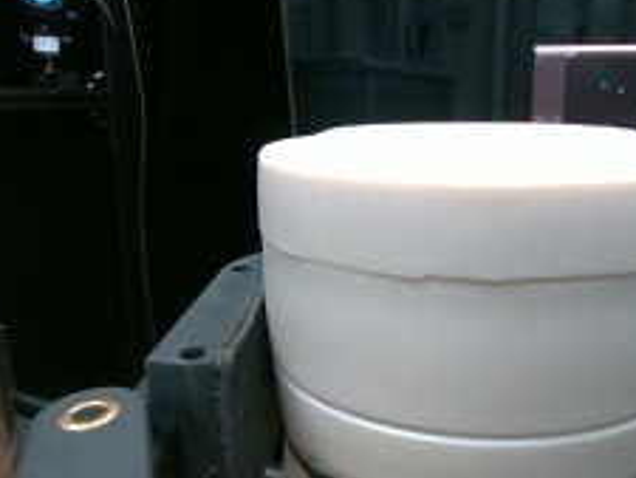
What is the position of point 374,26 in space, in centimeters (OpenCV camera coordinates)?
(21.1, -77.0, 224.3)

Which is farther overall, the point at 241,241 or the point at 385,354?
the point at 241,241

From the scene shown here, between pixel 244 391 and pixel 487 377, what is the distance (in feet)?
0.102

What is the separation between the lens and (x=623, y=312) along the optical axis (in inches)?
2.38

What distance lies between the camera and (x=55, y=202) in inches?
53.61

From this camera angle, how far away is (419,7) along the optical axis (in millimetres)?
2146

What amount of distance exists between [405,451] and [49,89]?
129.8cm

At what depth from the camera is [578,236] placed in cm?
5.7

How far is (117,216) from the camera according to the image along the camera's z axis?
1381 millimetres

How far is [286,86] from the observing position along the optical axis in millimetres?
1193

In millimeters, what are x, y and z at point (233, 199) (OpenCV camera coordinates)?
(-169, -81, 1314)

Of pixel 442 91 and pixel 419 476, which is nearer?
pixel 419 476

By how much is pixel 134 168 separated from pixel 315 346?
1.373 metres

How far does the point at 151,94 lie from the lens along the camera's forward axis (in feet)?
4.432

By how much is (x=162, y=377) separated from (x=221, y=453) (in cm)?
1.1

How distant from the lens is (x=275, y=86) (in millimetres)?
1203

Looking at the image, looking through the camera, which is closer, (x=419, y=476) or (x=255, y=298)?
(x=419, y=476)

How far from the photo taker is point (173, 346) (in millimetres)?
78

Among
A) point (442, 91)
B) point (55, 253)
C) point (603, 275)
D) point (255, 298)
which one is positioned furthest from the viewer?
point (442, 91)

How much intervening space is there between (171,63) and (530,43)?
1234mm

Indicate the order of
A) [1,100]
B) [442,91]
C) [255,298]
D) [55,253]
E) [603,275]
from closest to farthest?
[603,275] < [255,298] < [1,100] < [55,253] < [442,91]

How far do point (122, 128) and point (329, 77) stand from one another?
50.0cm

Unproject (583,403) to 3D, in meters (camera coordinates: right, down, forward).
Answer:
(0.029, 0.018, 0.063)
